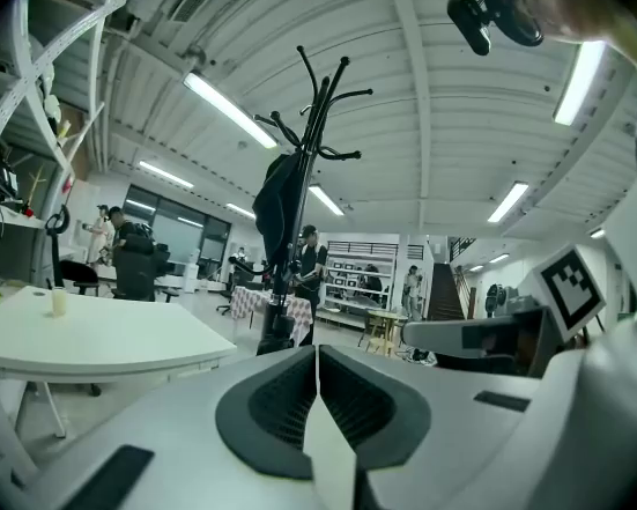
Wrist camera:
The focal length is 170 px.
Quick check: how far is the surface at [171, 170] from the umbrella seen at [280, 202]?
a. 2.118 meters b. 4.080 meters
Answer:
b. 4.080 meters
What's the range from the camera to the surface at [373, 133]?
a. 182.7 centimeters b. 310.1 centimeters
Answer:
a. 182.7 centimeters
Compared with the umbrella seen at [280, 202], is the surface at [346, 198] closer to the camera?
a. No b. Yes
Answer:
a. No
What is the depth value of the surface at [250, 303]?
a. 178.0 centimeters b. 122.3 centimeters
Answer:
a. 178.0 centimeters
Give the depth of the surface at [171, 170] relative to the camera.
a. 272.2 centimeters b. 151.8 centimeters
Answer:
a. 272.2 centimeters
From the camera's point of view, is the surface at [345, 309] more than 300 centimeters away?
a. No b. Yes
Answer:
b. Yes
